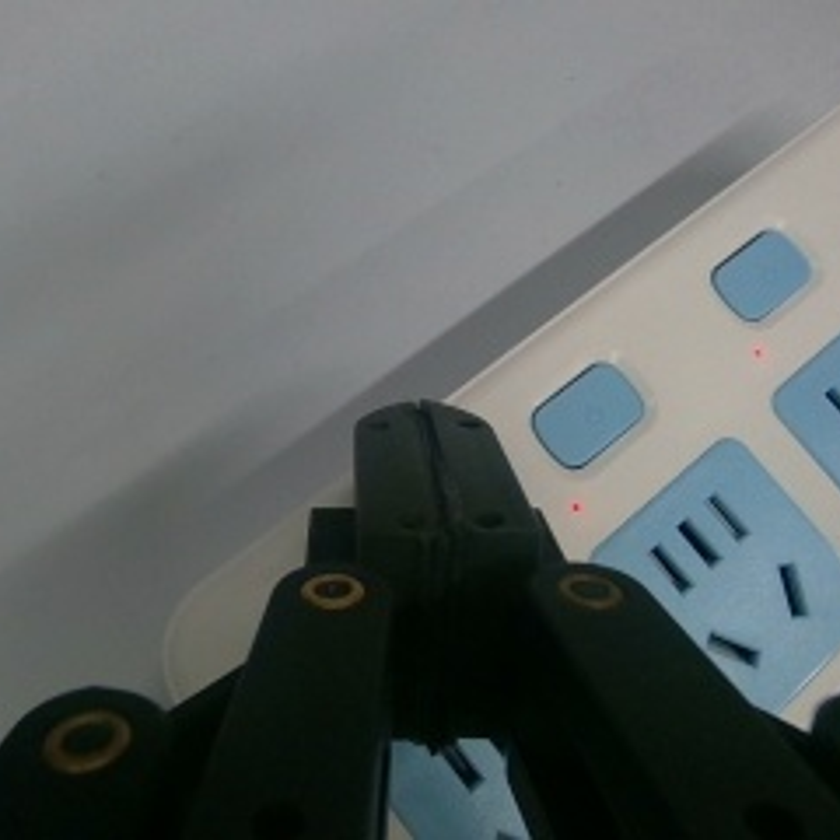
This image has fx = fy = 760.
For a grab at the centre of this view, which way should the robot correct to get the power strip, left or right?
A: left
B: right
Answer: B
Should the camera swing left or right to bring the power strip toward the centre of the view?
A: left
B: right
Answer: B
